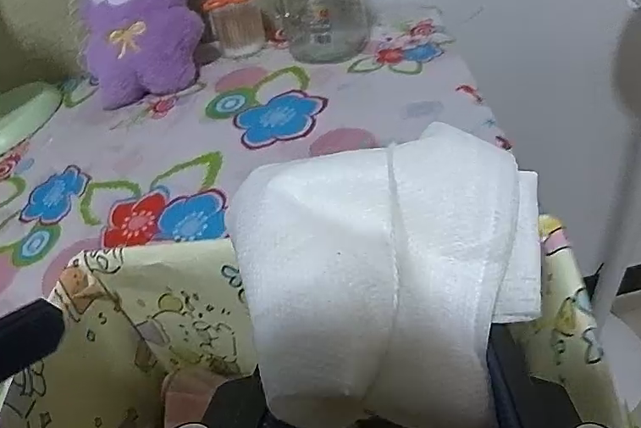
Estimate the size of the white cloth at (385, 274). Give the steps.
Real size ≈ 5.7 cm
Edge pixels: (380, 149), (391, 419)
Size in pixels = √((391 - 380)² + (419 - 149)²) = 270 px
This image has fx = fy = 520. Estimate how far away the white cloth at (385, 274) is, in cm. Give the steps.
Depth = focal length × real size / size in pixels = 520 × 5.7 / 270 = 11.0 cm
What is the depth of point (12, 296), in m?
0.309
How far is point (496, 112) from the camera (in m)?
0.749
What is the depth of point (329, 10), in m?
0.482
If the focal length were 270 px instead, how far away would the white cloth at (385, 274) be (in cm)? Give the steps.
Depth = focal length × real size / size in pixels = 270 × 5.7 / 270 = 5.7 cm
